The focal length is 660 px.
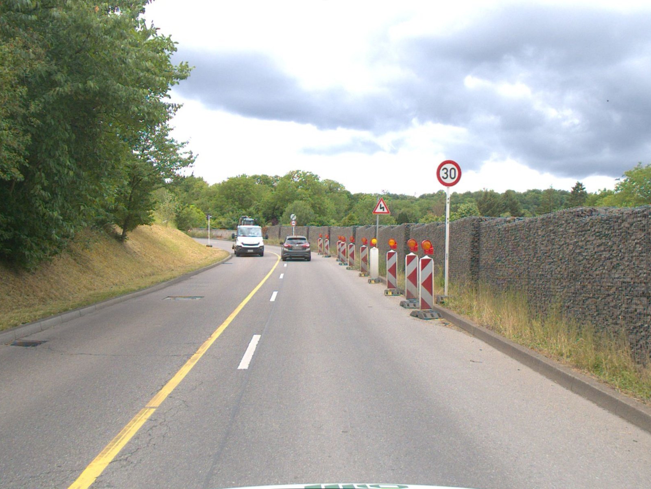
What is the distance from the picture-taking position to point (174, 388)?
6984 mm

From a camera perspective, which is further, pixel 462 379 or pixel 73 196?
pixel 73 196

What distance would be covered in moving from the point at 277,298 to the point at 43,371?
10.2 meters

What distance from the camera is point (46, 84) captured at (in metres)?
12.8

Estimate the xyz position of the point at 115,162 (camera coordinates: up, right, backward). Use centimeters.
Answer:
(185, -500, -1558)

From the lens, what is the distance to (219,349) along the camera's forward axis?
375 inches

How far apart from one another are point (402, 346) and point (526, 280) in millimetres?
2851

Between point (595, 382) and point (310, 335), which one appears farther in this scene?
point (310, 335)

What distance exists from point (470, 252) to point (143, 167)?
14.5m

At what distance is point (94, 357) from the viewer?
351 inches

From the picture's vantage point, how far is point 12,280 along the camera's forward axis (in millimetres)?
14859

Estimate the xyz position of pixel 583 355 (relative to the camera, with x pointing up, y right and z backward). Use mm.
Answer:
(-1267, 3078, -7873)

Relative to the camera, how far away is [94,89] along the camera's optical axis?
39.8 feet

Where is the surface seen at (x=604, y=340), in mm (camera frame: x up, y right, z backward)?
(-1094, 3327, -7847)

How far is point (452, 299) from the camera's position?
14.4 m

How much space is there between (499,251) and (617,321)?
16.8 ft

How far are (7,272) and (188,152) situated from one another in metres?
15.1

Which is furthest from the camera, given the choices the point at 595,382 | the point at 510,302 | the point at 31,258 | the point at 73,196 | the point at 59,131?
the point at 73,196

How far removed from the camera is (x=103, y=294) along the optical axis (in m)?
16.5

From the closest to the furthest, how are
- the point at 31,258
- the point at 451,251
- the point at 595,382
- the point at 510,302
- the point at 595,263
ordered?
the point at 595,382 < the point at 595,263 < the point at 510,302 < the point at 31,258 < the point at 451,251

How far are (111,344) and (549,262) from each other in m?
7.11

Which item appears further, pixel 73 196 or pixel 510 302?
pixel 73 196

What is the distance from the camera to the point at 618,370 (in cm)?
747
